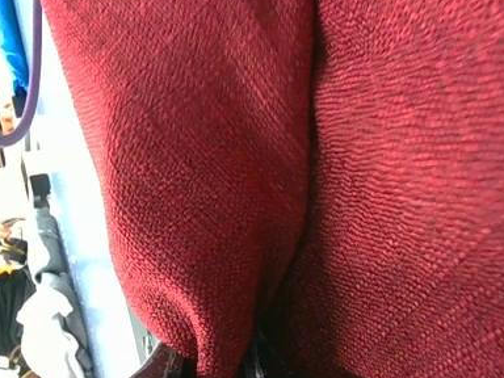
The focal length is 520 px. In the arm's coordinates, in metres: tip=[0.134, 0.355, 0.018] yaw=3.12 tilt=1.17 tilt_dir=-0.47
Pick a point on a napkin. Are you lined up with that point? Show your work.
Napkin: at (436, 187)
Going straight down, the gripper lands at: (233, 333)
Offset right in the picture ≈ 0.062 m
Offset up in the picture ≈ 0.061 m
Picture right, in the arm's axes = (cos(yaw), sin(yaw)) = (cos(3.12), sin(3.12)) = (-1.000, 0.022)
Picture up, in the arm's axes = (-sin(yaw), cos(yaw)) = (-0.022, -1.000)
Move = offset right × picture right + offset up × picture up = 0.062 × (-1.000, 0.022) + 0.061 × (-0.022, -1.000) = (-0.063, -0.060) m
Goal = tip + move = (0.134, 0.355) + (-0.063, -0.060) = (0.071, 0.295) m
Length of the move = √((-0.063)² + (-0.060)²) = 0.087 m
Lined up (within 0.02 m)? 0.087 ≥ 0.02, so no
